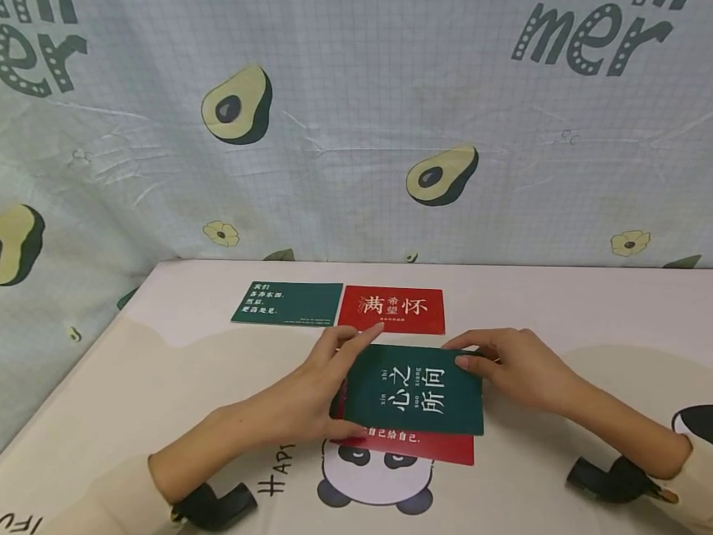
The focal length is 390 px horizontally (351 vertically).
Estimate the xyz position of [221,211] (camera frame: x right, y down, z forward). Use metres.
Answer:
(-0.198, -0.092, 0.582)

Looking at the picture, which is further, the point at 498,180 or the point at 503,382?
the point at 498,180

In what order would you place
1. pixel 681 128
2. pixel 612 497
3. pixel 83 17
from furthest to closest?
1. pixel 681 128
2. pixel 83 17
3. pixel 612 497

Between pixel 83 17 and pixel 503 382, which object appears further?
pixel 83 17

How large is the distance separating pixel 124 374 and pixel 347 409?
271 millimetres

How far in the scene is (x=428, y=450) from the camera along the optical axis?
38.9 cm

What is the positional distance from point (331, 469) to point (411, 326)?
0.693ft

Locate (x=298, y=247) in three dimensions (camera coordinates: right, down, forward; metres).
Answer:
(-0.090, -0.035, 0.617)

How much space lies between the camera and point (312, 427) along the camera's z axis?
345 mm

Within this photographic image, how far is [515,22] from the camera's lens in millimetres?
398

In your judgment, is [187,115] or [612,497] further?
[187,115]

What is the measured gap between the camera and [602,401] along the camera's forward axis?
316 mm

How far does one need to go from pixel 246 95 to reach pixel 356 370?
37.9 cm

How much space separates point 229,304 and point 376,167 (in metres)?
0.294

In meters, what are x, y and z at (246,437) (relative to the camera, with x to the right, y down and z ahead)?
(-0.090, 0.155, 0.328)

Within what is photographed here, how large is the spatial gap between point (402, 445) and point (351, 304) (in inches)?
8.63

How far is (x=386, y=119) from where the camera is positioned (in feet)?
1.590

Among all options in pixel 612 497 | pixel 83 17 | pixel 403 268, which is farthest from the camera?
pixel 403 268

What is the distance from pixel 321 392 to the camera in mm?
353

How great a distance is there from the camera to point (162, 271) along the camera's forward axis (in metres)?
0.632

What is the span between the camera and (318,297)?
1.859ft

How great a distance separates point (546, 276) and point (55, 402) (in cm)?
66.7

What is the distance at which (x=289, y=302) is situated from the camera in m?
0.561
